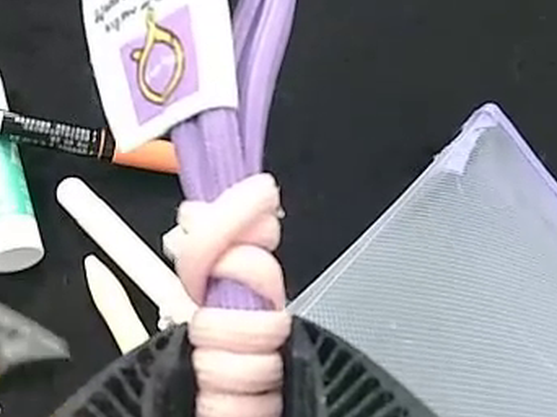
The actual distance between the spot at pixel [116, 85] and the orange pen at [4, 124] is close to 16.3 cm.
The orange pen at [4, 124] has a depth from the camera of 27.6 cm.
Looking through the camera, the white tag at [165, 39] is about 12.5 cm away.
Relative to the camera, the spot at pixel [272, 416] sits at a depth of 12.3 cm.
